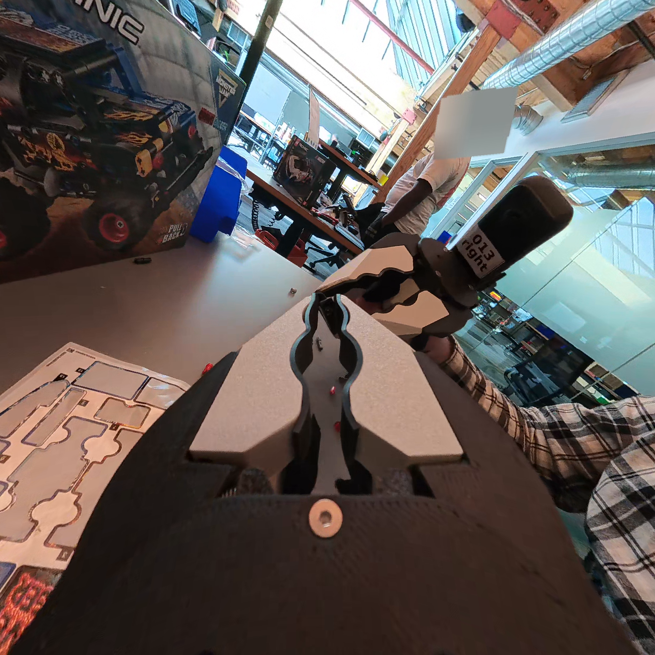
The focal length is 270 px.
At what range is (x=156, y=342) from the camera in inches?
8.59

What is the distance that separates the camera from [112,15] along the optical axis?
14.8cm

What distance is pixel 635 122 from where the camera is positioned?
231.1 cm

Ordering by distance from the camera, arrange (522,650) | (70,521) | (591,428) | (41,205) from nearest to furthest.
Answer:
(522,650) < (70,521) < (41,205) < (591,428)

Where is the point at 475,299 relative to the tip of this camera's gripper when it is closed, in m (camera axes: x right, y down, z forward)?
(0.128, -0.009, 0.086)

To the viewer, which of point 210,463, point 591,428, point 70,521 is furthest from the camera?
point 591,428

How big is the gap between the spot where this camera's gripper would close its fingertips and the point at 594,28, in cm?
335.9

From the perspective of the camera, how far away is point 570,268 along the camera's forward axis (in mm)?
2235

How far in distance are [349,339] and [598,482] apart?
406mm

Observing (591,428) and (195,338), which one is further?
(591,428)

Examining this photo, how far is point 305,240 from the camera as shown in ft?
7.505

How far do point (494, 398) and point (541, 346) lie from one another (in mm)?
3103

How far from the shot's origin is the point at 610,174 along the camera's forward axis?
2951 mm

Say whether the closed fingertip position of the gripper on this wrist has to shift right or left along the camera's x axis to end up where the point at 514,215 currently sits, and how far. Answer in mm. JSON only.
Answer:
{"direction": "right", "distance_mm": 135}

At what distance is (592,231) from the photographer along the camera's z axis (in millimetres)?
2253

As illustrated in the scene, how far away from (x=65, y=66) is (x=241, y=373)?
196 millimetres

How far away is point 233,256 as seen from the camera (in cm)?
41.4

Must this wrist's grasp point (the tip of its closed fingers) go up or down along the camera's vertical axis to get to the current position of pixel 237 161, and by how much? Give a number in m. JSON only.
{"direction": "up", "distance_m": 0.290}

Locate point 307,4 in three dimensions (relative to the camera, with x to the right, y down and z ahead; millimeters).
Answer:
(-326, -5273, 4493)

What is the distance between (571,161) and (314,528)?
4906mm

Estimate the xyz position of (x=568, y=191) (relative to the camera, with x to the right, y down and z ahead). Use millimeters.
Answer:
(3050, -1716, 3478)

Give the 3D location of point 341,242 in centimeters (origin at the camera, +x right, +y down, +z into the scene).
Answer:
(7.5, -45.8, 148.4)

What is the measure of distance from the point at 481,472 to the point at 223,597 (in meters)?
0.053

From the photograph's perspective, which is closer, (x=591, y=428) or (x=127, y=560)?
(x=127, y=560)

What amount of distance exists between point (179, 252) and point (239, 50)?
21.274 feet

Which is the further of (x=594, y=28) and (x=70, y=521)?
(x=594, y=28)

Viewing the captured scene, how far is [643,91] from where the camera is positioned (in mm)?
2399
